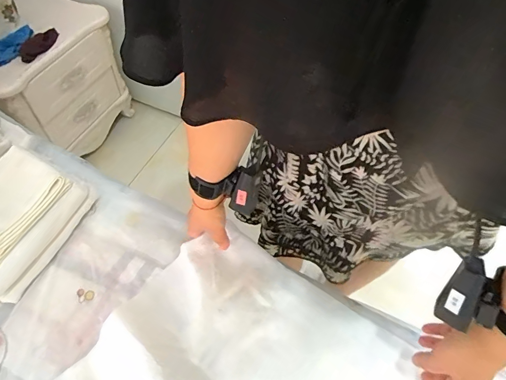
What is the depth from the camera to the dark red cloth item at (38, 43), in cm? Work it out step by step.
Edge pixels: (20, 57), (57, 31)
Actual span across the view: about 13.1 cm
Apparent span = sqrt((57 - 20)^2 + (57 - 31)^2) = 45 px
Focal length: about 350 px
Depth = focal length * actual span / apparent span = 350 * 13.1 / 45 = 101.9 cm
